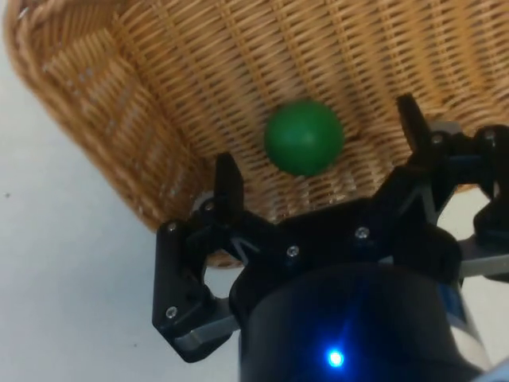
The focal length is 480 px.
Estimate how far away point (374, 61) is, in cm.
27.8
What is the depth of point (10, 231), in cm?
37.2
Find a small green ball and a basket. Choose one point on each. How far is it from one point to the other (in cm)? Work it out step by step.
Small green ball: at (305, 138), depth ≈ 27.2 cm
Basket: at (160, 85), depth ≈ 28.4 cm
Gap across the image ≈ 9.0 cm
Depth gap = 28.4 - 27.2 = 1.2 cm
Total distance = √(gap across the image² + depth gap²) = √(9.0² + 1.2²) = 9.1 cm
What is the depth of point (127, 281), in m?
0.401
